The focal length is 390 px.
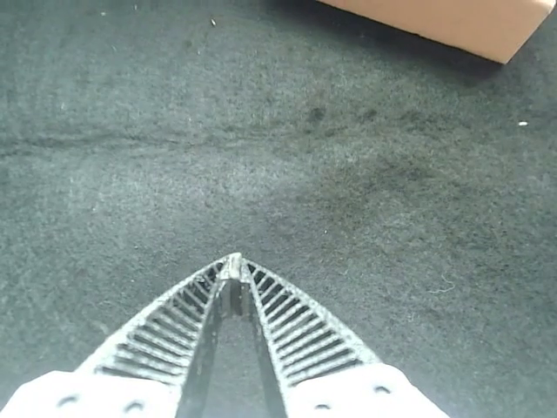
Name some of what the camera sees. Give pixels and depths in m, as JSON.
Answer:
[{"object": "box wall", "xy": [444, 21], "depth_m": 0.240}]

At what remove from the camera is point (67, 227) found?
19.9cm

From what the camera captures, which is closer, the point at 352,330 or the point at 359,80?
the point at 352,330

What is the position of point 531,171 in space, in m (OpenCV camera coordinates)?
(0.134, -0.018, 0.208)

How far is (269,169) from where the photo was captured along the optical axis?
0.212m

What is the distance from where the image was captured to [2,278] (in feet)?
0.610

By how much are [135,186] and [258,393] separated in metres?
0.120

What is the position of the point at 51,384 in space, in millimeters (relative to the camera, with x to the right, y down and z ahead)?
(-43, 34, 74)

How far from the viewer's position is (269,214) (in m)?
0.199

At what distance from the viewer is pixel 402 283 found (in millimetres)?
180

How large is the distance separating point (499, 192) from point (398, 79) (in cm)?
9.1

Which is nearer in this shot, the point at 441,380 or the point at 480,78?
the point at 441,380

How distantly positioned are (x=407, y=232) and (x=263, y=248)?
0.071 m

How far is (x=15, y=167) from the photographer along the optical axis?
0.219 meters

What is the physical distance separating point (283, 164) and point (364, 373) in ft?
0.476

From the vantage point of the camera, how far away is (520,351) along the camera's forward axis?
0.542 ft

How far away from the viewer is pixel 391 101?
9.23 inches

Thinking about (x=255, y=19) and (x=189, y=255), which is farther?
(x=255, y=19)
